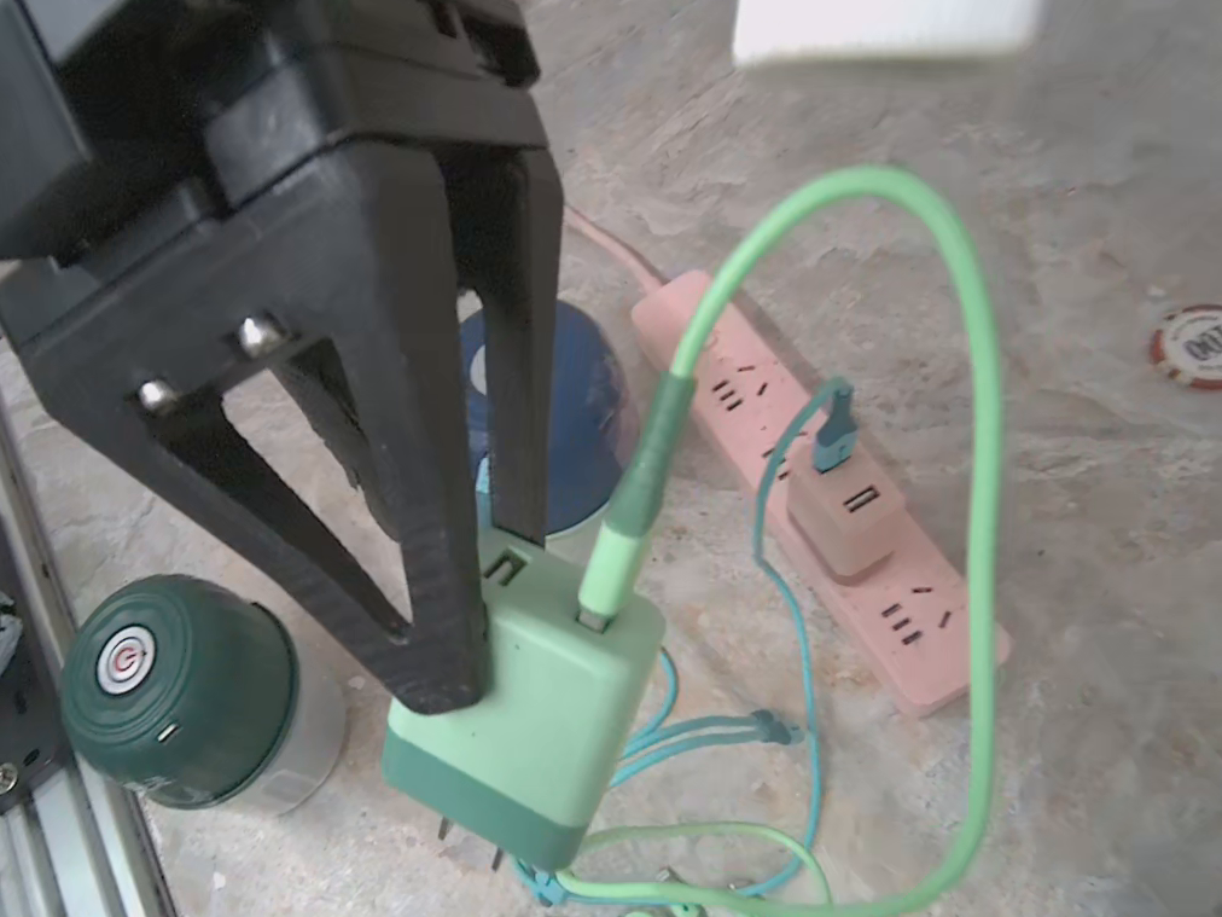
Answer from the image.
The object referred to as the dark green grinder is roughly 12.4 cm long.
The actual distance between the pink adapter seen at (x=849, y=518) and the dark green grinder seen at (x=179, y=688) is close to 26.0 cm.
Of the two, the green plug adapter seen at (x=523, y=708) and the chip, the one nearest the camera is the green plug adapter.
